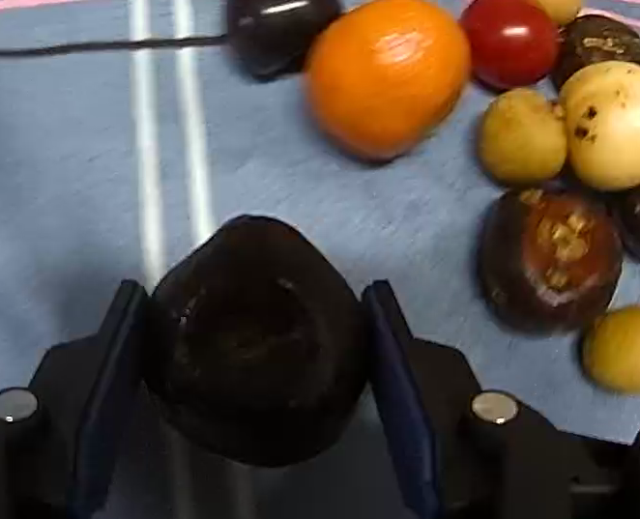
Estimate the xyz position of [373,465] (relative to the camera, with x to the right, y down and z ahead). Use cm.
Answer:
(1.4, 5.0, 13.8)

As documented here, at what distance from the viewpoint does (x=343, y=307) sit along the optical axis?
0.11 m

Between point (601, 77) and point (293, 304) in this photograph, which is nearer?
point (293, 304)

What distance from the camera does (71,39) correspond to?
159mm

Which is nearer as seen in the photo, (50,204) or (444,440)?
(444,440)

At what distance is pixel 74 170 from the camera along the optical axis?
0.15m

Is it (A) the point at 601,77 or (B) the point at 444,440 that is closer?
(B) the point at 444,440

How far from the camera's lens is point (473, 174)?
0.17 meters

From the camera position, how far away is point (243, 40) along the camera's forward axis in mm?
156

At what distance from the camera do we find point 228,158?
0.522 feet

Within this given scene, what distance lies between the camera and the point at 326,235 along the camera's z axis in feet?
0.52

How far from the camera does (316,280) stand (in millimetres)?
111

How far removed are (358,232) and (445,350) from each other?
0.07 meters

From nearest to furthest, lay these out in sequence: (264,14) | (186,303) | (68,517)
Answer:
(68,517) → (186,303) → (264,14)

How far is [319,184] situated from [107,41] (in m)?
0.08

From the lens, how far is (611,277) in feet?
0.48

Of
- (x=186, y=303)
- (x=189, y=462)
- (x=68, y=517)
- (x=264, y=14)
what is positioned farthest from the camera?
(x=264, y=14)

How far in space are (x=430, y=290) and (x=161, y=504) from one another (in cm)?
8.7

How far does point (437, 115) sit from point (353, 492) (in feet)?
0.31

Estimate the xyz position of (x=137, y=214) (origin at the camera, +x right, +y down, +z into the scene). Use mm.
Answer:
(-47, -11, 149)

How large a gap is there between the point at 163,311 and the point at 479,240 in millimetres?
96

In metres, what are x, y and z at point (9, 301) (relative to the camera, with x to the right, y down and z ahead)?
(-0.075, 0.013, 0.132)

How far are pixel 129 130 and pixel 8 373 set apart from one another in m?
0.07
